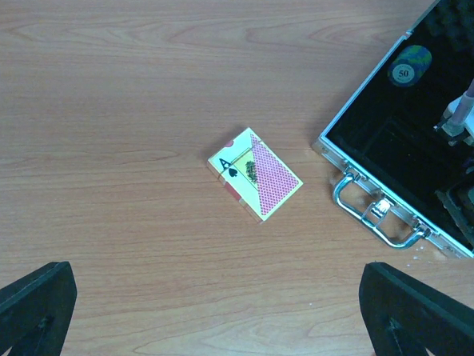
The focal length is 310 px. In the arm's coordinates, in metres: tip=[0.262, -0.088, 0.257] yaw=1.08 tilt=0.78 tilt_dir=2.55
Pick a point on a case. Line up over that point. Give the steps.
Case: at (386, 145)
Going straight down, the gripper lands at: (194, 281)
Offset right in the image ≈ 0.230 m
Offset up in the image ≈ 0.156 m
Image right, in the arm's axes = (cos(yaw), sin(yaw)) = (cos(1.08), sin(1.08)) = (0.471, 0.882)
Image up, in the arm's axes = (-sin(yaw), cos(yaw)) = (-0.882, 0.471)
Move = offset right * image right + offset up * image up = 0.230 * (0.471, 0.882) + 0.156 * (-0.882, 0.471) = (-0.029, 0.276) m
Goal = tip + move = (0.262, -0.088) + (-0.029, 0.276) = (0.233, 0.188) m
Distance to move = sqrt((-0.029)^2 + 0.276^2) = 0.278 m
Lined up to begin with (within 0.02 m)? 0.278 >= 0.02, so no
